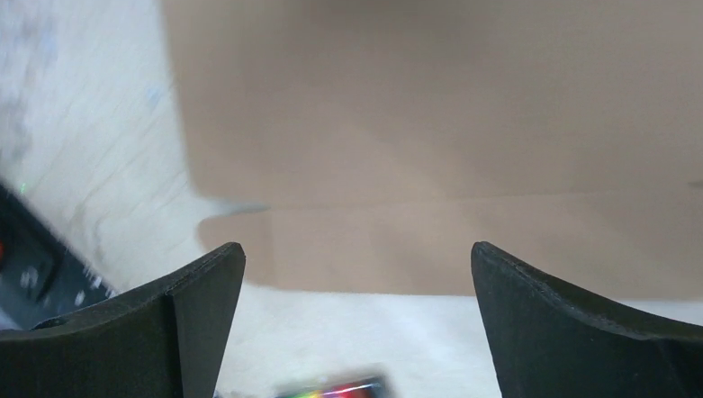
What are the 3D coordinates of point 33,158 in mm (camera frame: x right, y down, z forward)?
(-288, -37, 358)

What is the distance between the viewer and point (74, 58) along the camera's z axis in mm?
316

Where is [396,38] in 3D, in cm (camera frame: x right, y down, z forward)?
(2.7, -9.5, 23.2)

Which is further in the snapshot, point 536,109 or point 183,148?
point 183,148

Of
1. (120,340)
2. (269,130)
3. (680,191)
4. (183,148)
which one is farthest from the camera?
(183,148)

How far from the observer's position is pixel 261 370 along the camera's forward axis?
32.3 cm

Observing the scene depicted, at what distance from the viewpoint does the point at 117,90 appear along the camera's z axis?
0.31 meters

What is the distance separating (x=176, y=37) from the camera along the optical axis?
0.919 ft

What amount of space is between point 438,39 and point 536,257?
0.465ft

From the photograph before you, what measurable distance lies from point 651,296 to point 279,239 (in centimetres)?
23.7

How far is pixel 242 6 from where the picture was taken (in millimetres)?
259

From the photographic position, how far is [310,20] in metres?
0.25

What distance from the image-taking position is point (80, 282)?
1.210 feet

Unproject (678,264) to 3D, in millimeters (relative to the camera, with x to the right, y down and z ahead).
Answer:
(180, 36, 208)

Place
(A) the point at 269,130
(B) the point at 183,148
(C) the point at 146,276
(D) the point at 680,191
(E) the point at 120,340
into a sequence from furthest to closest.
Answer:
(C) the point at 146,276
(B) the point at 183,148
(A) the point at 269,130
(D) the point at 680,191
(E) the point at 120,340

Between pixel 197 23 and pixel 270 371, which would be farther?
pixel 270 371

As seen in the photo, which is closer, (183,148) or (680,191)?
(680,191)

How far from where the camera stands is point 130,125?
31.2 centimetres

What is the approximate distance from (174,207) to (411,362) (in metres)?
0.22

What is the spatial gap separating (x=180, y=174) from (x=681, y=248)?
331 millimetres

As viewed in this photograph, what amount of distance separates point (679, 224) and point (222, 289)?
0.763ft

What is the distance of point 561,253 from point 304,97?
7.33 inches

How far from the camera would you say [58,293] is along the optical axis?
37.8cm
